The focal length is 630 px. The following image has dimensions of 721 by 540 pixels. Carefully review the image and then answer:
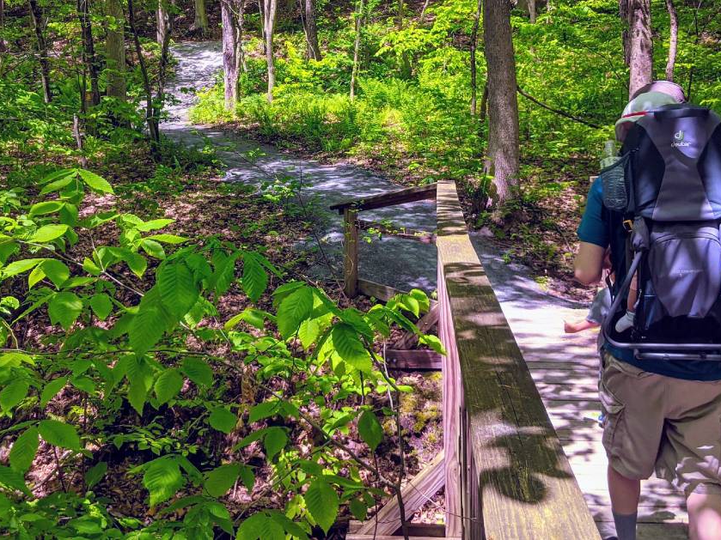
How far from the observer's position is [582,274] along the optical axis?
2.55 m

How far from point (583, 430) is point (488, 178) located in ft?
20.3

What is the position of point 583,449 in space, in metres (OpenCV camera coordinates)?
(1.32, 1.06, 3.84)

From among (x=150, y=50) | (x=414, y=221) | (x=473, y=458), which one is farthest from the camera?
(x=150, y=50)

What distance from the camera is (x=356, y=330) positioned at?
220 cm

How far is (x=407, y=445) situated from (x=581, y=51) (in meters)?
13.2

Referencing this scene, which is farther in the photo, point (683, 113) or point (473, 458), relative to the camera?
point (683, 113)

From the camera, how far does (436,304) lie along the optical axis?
241 inches

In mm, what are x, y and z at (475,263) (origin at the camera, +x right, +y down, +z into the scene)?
(557, -29, 3129)

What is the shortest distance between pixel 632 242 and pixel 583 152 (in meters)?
11.2

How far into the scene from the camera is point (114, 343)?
3892 mm

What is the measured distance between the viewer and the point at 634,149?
236 cm

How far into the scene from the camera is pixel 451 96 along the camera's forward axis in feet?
54.9

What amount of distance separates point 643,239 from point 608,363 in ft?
1.94

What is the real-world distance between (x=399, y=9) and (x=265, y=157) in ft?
54.1

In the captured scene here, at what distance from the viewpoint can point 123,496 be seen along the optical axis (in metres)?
5.86

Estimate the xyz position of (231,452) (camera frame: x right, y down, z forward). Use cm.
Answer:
(-121, 170, 585)

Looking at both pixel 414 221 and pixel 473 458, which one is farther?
pixel 414 221

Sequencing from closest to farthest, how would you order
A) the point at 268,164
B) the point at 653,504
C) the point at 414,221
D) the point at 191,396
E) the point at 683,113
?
1. the point at 683,113
2. the point at 653,504
3. the point at 191,396
4. the point at 414,221
5. the point at 268,164

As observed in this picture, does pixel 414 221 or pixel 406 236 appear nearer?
pixel 406 236

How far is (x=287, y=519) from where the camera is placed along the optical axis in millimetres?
2310

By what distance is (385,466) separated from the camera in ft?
17.8

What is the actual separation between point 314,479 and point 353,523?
79.6 inches
